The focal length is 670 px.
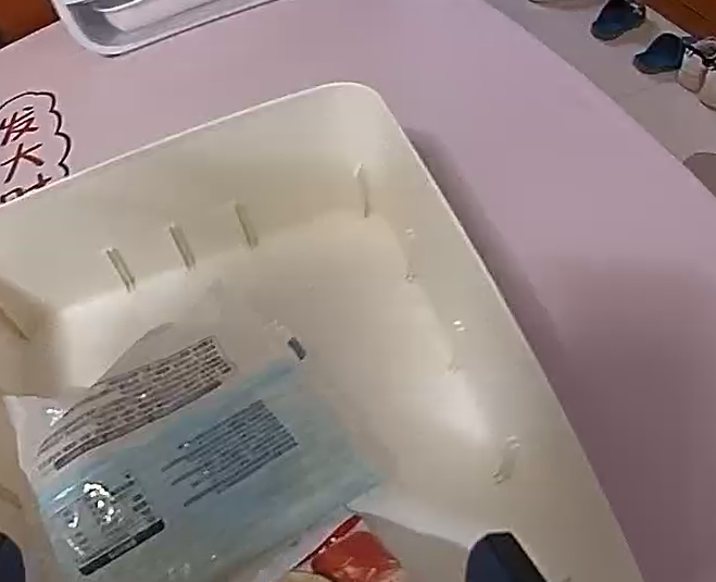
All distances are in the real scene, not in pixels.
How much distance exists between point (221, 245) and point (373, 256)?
0.088 metres

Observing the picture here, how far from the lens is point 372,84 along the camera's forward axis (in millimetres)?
476

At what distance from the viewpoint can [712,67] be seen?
1520mm

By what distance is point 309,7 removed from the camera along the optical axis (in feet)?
1.851

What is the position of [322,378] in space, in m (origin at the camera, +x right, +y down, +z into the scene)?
(-0.017, 0.042, 0.320)

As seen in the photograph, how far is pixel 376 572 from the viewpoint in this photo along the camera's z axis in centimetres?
22.7

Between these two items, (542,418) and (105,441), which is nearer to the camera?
(542,418)

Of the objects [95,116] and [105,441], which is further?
[95,116]

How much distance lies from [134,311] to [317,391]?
12.9 cm

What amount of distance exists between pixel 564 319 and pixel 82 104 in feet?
1.394

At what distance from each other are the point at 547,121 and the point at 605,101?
0.172 ft

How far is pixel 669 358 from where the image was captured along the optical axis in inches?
12.35

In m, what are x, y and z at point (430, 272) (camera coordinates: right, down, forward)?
(0.035, -0.009, 0.322)

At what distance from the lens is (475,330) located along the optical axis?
276mm

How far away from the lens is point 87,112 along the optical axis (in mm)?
513

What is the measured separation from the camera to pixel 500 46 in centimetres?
49.0

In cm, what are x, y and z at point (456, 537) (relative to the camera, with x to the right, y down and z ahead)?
(4.5, 10.5, 27.2)

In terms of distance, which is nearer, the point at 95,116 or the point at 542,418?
the point at 542,418

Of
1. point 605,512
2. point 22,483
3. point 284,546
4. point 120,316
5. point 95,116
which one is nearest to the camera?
point 605,512

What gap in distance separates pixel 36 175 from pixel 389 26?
1.018ft

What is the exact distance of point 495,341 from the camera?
25.4cm

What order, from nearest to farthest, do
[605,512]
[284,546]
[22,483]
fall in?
[605,512], [284,546], [22,483]

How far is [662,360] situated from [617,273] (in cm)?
5.7
